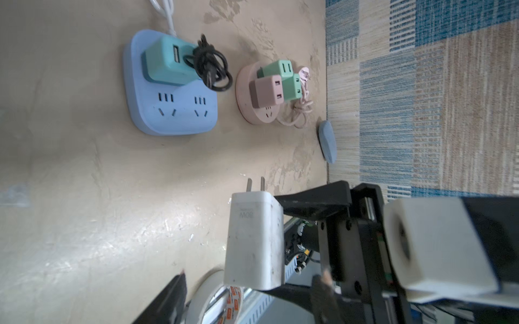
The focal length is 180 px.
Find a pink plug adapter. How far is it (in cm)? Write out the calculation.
Pixel: (265, 91)
Opposite edges: (250, 94), (282, 89)
Span in pixels = sqrt((282 - 250)^2 + (94 - 89)^2) = 32 px
Physical span ≈ 5.6 cm
Distance = focal length * physical span / span in pixels = 180 * 5.6 / 32 = 31.5 cm
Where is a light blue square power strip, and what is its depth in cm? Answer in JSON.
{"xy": [168, 111], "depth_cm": 19.7}
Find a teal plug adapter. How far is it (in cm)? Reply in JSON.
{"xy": [165, 61], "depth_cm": 15.7}
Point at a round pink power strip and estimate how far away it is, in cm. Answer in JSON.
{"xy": [247, 111], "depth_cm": 31.6}
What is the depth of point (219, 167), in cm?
28.4
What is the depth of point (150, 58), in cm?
17.0
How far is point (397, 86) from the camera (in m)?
0.572
